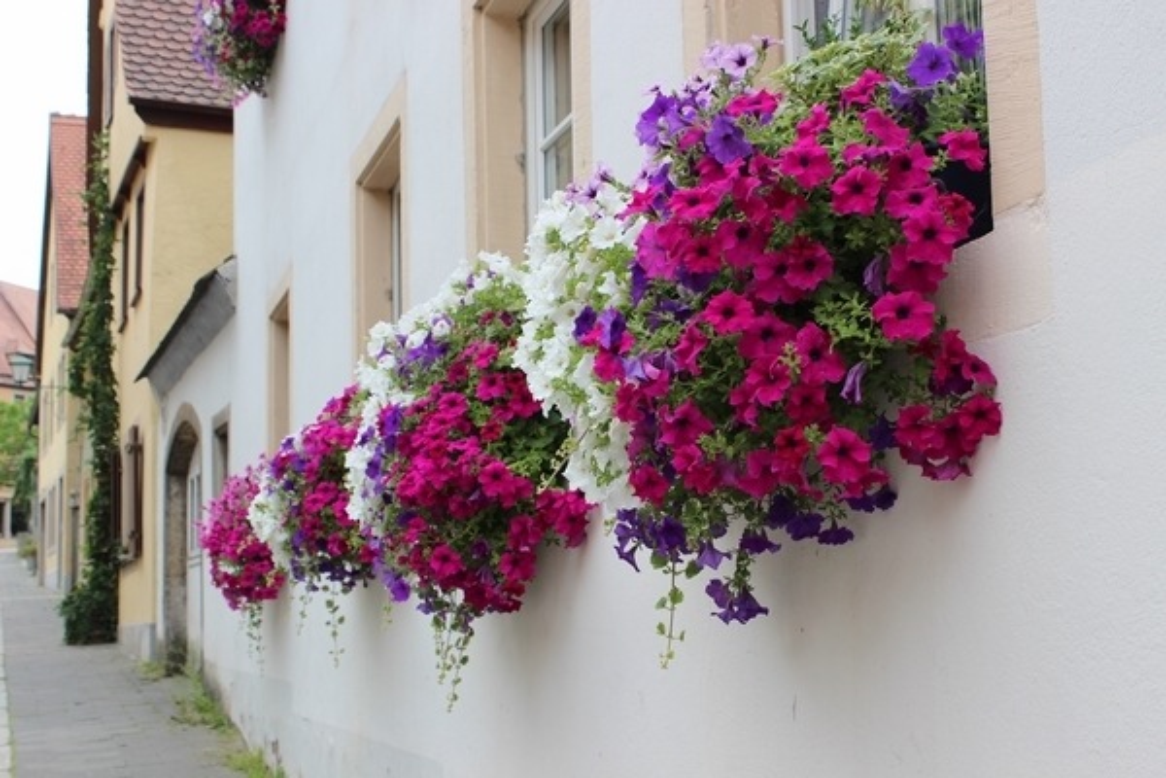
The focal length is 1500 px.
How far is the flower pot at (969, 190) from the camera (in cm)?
256.8
